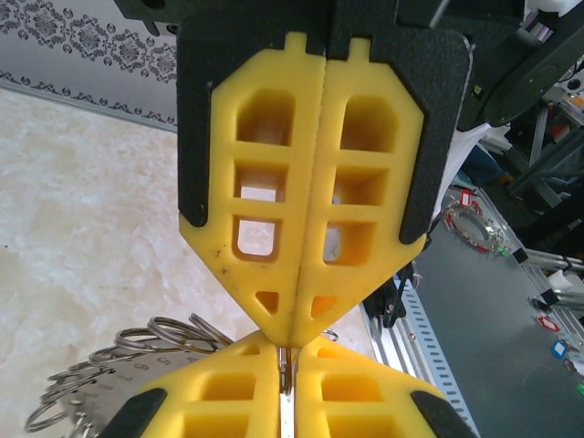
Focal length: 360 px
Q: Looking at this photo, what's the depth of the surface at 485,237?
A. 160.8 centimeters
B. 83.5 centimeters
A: B.
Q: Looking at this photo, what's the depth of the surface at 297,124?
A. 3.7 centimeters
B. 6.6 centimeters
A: B.
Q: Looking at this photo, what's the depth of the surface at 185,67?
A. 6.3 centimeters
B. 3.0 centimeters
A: A.
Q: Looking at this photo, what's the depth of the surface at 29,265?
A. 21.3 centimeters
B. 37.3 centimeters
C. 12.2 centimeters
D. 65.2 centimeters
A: B.
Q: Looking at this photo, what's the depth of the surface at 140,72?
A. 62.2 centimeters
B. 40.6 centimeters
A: A.
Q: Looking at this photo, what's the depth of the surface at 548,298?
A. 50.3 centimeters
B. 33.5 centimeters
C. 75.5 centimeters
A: C.
